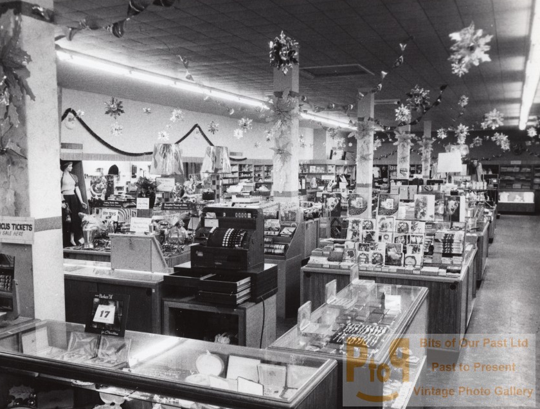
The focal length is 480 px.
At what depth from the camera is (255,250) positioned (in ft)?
13.2

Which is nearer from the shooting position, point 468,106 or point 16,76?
point 16,76

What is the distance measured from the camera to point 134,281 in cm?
431

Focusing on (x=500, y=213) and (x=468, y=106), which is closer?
(x=468, y=106)

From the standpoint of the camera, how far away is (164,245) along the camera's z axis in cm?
571

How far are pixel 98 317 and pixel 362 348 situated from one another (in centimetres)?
145

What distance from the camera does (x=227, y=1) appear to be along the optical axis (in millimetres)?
6475

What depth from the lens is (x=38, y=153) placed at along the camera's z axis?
3.21 m

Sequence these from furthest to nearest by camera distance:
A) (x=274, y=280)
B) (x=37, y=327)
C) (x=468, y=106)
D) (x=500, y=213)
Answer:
(x=500, y=213), (x=468, y=106), (x=274, y=280), (x=37, y=327)

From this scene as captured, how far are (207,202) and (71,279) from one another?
323 centimetres

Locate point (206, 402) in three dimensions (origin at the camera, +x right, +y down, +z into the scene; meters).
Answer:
(-0.26, 0.81, 1.97)

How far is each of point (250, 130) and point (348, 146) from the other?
8.37m

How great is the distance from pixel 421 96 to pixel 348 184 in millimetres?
7411

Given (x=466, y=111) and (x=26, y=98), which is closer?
(x=26, y=98)

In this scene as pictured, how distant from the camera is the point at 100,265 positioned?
514cm

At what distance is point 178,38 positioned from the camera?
27.4ft

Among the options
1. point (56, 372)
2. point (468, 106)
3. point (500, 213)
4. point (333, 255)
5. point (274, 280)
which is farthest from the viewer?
point (500, 213)

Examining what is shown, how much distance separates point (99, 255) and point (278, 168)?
14.8 ft

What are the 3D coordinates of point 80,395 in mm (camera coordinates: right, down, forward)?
(-1015, 1022, 2597)

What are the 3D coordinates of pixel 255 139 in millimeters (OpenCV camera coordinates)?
(-690, -3086, 23018)

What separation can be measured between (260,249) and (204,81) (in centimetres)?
958

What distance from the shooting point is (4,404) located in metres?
2.66

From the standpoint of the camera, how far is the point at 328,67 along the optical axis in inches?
422
